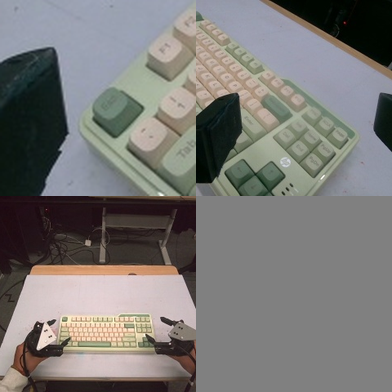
- the surface at column 57, row 184 camera range (centimeters): 23
- dist the surface at column 29, row 42 to the surface at column 73, row 146 (centimeters): 12
- the surface at column 73, row 146 depth (centimeters): 24
- the surface at column 106, row 35 distance to camera (centimeters): 29
- farther target (the surface at column 91, row 169, the surface at column 146, row 180): surface at column 91, row 169
- less depth (the surface at column 122, row 44 vs the surface at column 29, row 42): surface at column 122, row 44
